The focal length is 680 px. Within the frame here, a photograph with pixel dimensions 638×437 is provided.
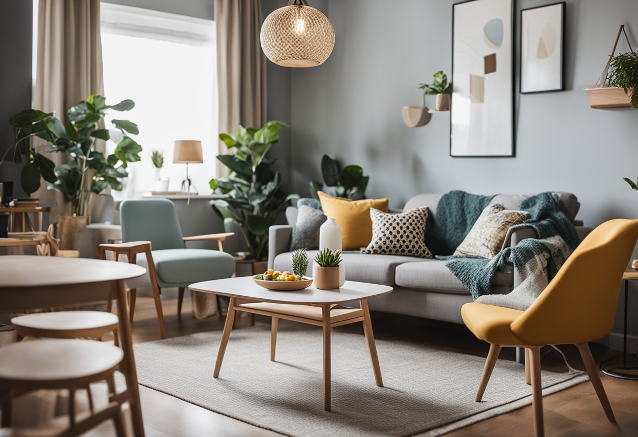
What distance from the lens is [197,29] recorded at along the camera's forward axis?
5.94 metres

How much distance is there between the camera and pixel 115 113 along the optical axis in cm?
541

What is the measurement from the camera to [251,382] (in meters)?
3.26

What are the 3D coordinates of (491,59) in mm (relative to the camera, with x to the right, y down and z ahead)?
(1210, -1111, 4742)

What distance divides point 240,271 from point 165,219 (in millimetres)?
889

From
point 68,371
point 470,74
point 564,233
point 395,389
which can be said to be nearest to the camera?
point 68,371

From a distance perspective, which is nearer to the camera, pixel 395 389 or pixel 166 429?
pixel 166 429

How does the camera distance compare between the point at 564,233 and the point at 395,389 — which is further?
the point at 564,233

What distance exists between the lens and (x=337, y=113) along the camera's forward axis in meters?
5.96

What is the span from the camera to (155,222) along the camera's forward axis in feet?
15.5

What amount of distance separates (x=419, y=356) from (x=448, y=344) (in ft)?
1.33

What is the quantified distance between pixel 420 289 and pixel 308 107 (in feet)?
9.07

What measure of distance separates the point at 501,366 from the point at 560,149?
161cm

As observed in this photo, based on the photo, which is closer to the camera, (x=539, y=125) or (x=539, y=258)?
(x=539, y=258)

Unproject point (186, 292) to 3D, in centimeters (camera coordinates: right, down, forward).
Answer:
(-113, 63, 576)

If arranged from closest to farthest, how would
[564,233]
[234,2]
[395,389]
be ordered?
[395,389] < [564,233] < [234,2]

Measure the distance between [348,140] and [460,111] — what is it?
1.18m

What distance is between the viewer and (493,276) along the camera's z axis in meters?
3.64

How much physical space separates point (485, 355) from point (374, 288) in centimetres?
101

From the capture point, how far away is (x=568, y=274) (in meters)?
2.50

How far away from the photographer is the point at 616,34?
13.5ft

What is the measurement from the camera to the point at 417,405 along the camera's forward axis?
2900mm

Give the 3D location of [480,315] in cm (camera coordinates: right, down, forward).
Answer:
(66, 40, 276)
